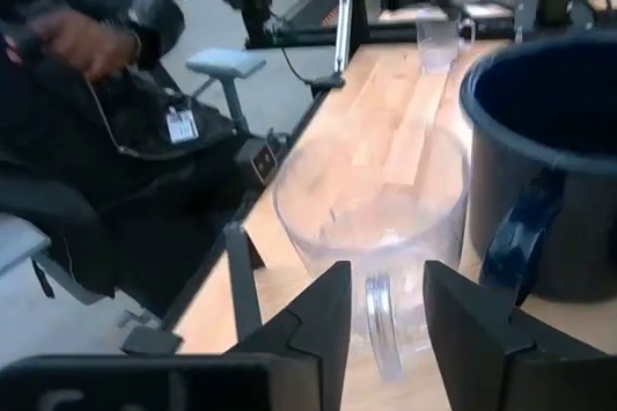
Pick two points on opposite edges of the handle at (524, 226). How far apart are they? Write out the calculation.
Actual size ≈ 4.1 cm
Opposite edges: (504, 286), (544, 170)
Apparent size = √((544 − 504)² + (286 − 170)²) = 123 px
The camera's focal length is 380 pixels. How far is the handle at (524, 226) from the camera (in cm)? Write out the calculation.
Depth = focal length × actual size / apparent size = 380 × 4.1 / 123 = 12.7 cm
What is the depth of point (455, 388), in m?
0.084
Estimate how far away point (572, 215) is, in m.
0.129
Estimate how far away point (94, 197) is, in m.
0.850
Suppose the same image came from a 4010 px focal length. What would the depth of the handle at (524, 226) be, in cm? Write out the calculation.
Depth = focal length × actual size / apparent size = 4010 × 4.1 / 123 = 133.7 cm
